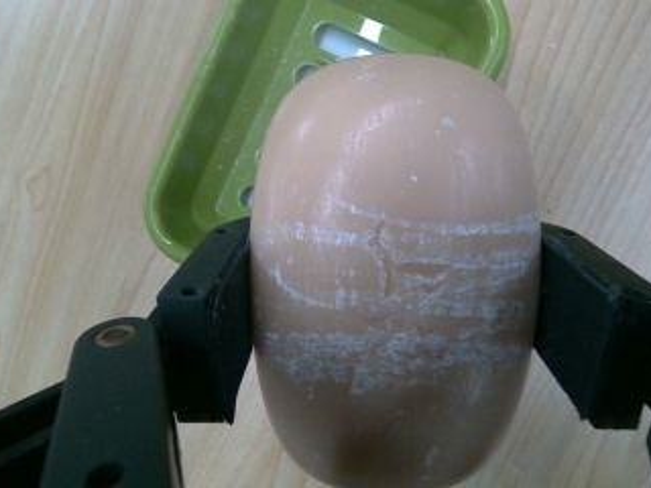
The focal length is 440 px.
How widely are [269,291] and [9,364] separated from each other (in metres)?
0.207

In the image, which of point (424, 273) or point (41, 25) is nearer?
point (424, 273)

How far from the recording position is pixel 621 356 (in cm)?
6.3

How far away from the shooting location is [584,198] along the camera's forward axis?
16.7 centimetres

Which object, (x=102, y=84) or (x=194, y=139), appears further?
(x=102, y=84)

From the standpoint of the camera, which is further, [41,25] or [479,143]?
[41,25]

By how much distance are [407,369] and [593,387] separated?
0.093 ft

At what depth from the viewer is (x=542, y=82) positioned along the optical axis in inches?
6.55

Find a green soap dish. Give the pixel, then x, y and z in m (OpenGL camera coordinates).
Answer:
(218, 153), at (-0.041, 0.035, -0.172)

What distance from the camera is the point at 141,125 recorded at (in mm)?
193

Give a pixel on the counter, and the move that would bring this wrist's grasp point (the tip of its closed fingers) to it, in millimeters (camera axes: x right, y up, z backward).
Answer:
(35,131), offset (-144, 52, -90)

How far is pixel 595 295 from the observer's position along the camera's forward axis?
0.213 feet

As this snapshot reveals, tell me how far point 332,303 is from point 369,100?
0.032 m

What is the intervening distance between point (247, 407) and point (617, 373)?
0.540ft

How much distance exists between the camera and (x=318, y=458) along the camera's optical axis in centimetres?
7.7

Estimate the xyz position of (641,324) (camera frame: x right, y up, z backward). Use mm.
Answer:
(46, -12, -61)

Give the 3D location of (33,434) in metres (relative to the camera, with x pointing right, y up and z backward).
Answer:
(-0.040, -0.026, -0.062)

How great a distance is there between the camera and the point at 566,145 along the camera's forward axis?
0.548 ft

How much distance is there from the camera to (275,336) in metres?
0.075
